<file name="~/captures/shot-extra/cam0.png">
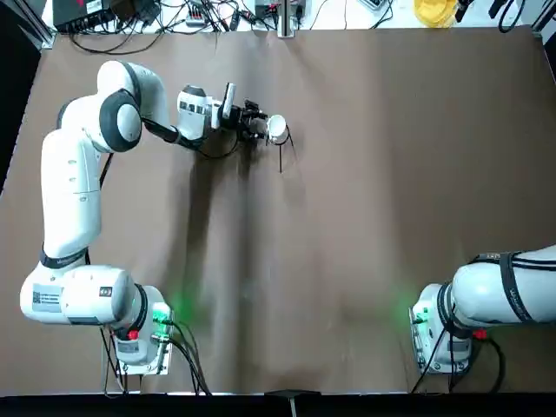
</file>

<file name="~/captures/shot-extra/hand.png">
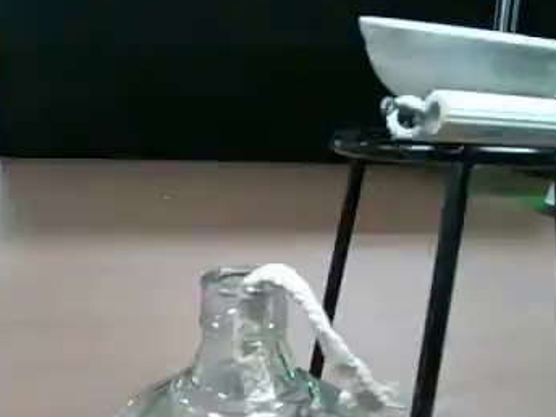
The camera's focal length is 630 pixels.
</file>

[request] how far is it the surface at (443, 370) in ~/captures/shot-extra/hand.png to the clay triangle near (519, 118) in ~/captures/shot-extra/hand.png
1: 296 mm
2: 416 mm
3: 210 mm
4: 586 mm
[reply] 3
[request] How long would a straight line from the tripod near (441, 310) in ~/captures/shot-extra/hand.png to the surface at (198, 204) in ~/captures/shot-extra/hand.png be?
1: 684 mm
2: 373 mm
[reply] 1
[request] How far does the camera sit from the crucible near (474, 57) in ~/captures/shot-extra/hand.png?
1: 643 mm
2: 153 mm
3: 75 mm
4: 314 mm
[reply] 2
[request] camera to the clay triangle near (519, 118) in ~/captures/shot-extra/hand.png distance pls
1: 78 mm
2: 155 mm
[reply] 2
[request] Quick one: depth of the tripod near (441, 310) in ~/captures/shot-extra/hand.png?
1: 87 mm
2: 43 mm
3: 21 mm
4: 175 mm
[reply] 4
